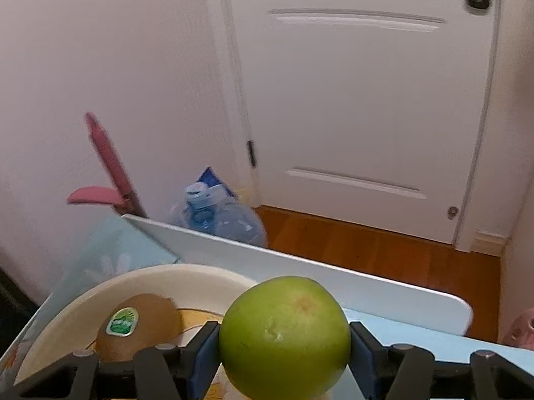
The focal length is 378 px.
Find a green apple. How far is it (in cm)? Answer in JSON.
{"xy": [285, 339], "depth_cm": 11.2}
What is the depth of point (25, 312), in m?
0.463
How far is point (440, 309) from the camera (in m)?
0.218
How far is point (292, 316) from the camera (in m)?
0.115
